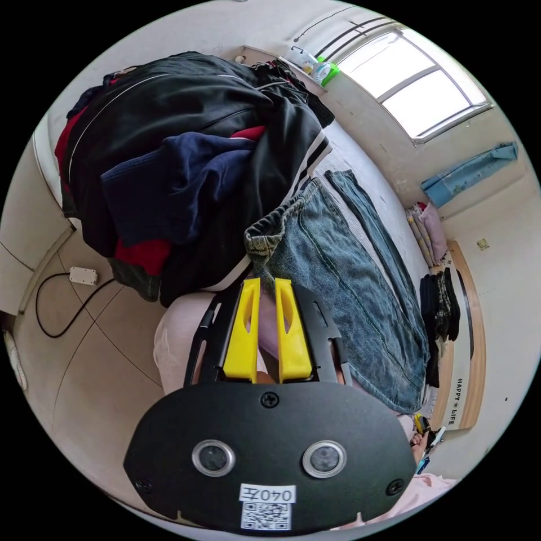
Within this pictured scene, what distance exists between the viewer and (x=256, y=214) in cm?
17.4

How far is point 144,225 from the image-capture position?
111 mm

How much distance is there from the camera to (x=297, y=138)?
0.594 ft

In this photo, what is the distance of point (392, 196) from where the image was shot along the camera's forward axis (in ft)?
3.880

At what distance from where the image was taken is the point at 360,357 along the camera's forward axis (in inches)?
10.49

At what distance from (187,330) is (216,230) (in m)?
0.110

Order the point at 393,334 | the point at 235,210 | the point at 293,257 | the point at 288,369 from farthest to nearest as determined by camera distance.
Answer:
the point at 393,334 → the point at 293,257 → the point at 235,210 → the point at 288,369

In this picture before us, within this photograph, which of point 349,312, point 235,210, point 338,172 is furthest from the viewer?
point 338,172

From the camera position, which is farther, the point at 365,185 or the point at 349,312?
the point at 365,185

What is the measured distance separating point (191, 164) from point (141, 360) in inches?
27.74

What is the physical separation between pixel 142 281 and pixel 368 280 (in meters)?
0.478

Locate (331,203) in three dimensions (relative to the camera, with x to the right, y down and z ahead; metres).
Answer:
(0.132, -0.160, 0.316)

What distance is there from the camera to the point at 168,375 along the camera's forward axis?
0.134 m

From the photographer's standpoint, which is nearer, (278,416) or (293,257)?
(278,416)

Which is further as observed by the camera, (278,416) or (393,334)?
(393,334)

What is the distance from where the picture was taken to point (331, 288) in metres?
0.261

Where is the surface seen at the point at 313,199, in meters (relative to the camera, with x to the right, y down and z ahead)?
(0.074, -0.136, 0.261)

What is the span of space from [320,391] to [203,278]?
167 millimetres

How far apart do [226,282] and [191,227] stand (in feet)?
0.247

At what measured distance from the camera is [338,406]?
0.042 meters

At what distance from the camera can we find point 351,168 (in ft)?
2.135

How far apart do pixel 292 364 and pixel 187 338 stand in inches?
4.91

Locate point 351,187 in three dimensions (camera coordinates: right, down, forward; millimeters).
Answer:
(295, -326, 494)
